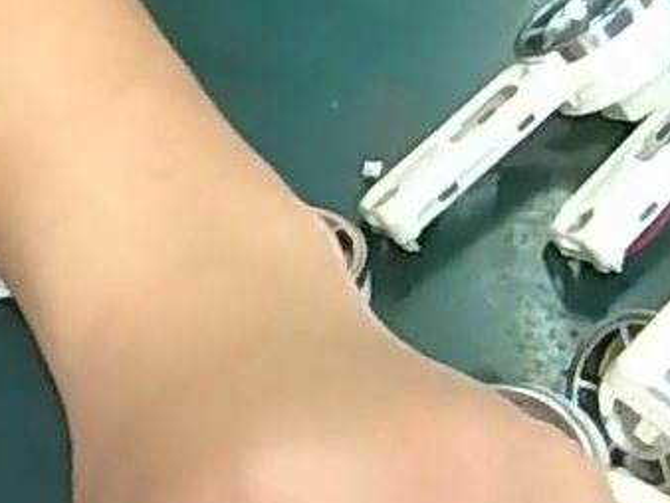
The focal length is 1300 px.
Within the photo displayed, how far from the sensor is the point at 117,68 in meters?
0.255

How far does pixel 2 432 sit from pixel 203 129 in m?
0.095

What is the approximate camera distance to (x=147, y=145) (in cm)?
24.0

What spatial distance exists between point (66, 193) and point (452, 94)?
0.445 feet

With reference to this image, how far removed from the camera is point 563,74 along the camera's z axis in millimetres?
304

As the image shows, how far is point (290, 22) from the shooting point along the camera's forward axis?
1.150 feet

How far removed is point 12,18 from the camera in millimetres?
258

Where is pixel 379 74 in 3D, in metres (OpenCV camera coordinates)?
(0.012, -0.047, 0.342)

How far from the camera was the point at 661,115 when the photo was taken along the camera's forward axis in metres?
0.314

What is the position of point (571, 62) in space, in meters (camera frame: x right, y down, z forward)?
(0.056, -0.045, 0.302)

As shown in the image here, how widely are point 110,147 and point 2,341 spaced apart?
86 mm

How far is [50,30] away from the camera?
0.258 metres

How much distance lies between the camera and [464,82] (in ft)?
1.110

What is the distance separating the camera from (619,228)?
11.75 inches

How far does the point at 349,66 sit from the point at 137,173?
121 mm

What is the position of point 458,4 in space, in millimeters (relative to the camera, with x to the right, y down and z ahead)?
(34, -67, 351)
